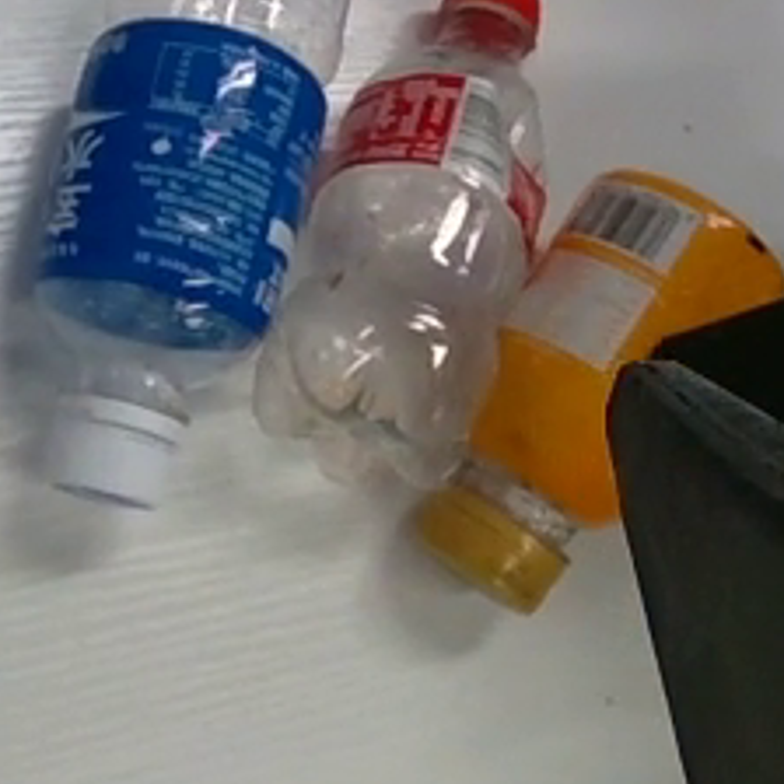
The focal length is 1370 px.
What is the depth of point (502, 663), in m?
0.387
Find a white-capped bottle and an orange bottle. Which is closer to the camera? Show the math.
White-capped bottle: at (180, 187), depth ≈ 32.1 cm
Orange bottle: at (645, 264), depth ≈ 36.0 cm
Compare the depths: 32.1 < 36.0
Answer: white-capped bottle
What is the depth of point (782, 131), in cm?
47.5
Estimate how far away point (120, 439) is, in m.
0.317
